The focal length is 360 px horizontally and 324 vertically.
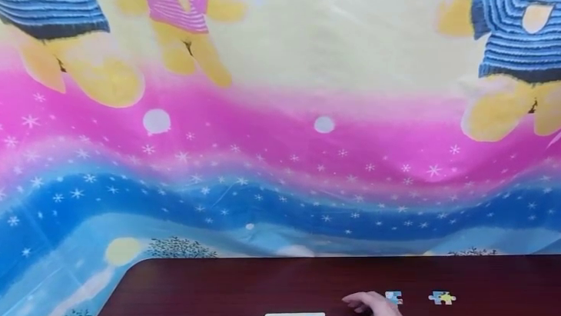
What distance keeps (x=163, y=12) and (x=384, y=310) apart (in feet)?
1.756

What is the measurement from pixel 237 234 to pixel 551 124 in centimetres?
56.1

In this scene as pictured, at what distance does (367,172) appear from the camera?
52.6 centimetres

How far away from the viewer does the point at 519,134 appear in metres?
0.453

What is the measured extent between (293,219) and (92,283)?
1.278 feet

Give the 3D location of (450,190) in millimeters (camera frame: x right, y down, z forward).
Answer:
(263, 54, 530)

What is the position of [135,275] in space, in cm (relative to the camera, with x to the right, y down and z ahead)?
(-30.2, 27.6, 78.3)

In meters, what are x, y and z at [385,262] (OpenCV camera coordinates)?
(0.236, 0.262, 0.772)

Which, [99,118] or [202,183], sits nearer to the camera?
[99,118]

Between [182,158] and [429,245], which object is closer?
[182,158]

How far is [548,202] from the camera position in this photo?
597 mm

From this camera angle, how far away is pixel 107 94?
0.529m

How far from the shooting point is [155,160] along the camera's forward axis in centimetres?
59.1

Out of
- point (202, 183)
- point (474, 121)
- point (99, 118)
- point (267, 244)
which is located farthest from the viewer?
point (267, 244)

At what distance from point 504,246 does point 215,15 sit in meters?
0.687

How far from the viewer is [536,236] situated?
2.108 ft

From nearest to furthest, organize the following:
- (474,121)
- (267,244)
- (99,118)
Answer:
(474,121) → (99,118) → (267,244)

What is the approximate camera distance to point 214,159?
0.626m

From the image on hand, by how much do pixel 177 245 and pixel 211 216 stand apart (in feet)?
0.523

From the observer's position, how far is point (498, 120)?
44.7 centimetres

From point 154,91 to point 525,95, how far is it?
493mm

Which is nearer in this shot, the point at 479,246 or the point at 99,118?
the point at 99,118

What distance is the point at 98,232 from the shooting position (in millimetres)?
712
